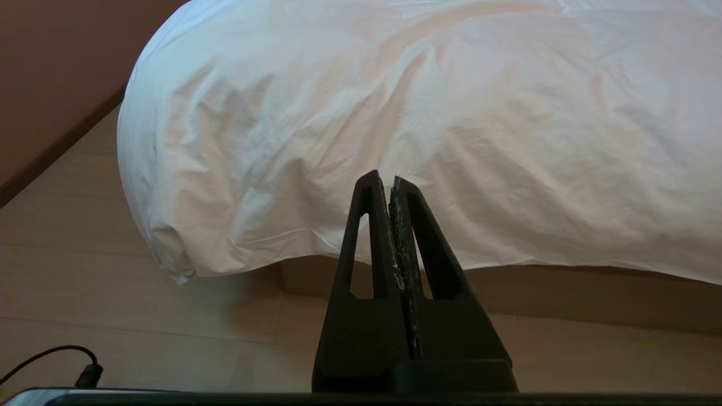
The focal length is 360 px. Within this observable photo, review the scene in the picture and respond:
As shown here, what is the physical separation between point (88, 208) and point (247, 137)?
2.787 feet

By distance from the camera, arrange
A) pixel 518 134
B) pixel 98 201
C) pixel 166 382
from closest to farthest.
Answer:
1. pixel 518 134
2. pixel 166 382
3. pixel 98 201

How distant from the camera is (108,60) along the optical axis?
4.450ft

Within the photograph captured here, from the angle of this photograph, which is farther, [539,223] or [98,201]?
[98,201]

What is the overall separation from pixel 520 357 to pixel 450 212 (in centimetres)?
54.1

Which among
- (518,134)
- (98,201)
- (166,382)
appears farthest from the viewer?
(98,201)

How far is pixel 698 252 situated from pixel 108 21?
1790 mm

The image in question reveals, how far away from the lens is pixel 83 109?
49.62 inches

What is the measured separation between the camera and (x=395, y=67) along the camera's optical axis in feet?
1.528

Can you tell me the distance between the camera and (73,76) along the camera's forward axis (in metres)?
1.211

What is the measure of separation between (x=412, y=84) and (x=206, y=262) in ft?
1.157

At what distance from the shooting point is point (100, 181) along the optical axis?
3.622 feet

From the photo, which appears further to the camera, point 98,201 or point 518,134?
point 98,201

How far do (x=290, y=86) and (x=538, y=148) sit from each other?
0.313 metres

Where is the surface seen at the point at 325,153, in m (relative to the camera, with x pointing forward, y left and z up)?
(0.439, 0.045, 0.064)

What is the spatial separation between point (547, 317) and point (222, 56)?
2.914ft

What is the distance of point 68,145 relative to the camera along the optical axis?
3.951ft

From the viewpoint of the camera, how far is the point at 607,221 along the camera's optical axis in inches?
17.79

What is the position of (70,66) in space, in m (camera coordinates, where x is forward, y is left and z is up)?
(1.197, 0.966, 0.465)

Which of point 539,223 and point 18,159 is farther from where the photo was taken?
point 18,159

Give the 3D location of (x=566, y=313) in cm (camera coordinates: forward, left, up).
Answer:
(86.6, -48.7, -25.4)

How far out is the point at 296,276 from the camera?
82.2 centimetres

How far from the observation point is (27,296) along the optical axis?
83.6cm
